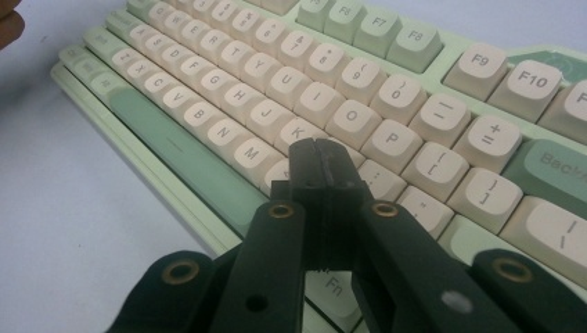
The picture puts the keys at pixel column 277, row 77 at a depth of 14.1 cm.
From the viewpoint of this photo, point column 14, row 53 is 25.0 cm away.
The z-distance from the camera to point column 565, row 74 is 11.3 cm.
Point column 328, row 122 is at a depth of 12.6 cm.
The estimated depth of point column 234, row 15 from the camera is 16.6 cm.
